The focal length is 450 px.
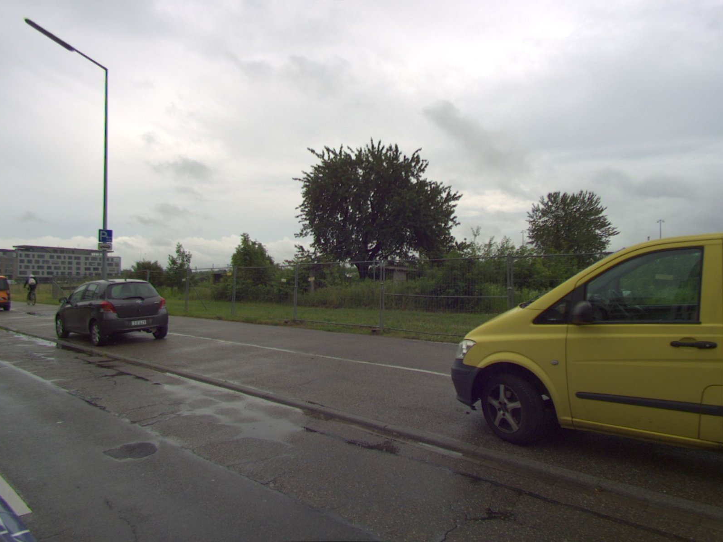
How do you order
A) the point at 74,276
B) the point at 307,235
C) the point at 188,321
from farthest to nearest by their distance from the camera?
the point at 307,235
the point at 74,276
the point at 188,321

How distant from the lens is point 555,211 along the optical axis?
208 ft

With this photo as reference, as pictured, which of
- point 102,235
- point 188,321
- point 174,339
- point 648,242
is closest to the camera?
point 648,242

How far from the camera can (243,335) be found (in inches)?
469

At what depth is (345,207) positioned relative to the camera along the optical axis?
1373 inches

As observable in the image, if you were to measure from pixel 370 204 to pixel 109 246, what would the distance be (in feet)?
72.3

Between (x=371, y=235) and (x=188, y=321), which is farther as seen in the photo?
(x=371, y=235)

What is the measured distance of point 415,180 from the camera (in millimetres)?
31426

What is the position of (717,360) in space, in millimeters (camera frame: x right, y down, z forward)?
(2514, 618, 3313)

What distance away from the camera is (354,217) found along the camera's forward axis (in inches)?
1224

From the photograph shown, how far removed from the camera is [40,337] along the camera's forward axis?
12088mm

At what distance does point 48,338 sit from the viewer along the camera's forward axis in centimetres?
1191

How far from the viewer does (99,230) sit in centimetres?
1465

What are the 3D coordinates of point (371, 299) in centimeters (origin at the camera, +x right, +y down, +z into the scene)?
(47, 134, 2174)

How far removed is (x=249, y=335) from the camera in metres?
12.1

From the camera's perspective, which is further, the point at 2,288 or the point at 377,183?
the point at 377,183

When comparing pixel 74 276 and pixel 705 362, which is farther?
pixel 74 276

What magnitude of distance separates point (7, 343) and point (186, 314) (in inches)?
301

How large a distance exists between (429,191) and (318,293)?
1619 cm

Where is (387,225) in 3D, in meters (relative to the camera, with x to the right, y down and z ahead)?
(1.84, -3.10, 31.82)

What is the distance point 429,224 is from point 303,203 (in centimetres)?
876

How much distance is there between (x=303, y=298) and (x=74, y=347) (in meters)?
14.8

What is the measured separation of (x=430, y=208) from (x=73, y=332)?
25356 millimetres
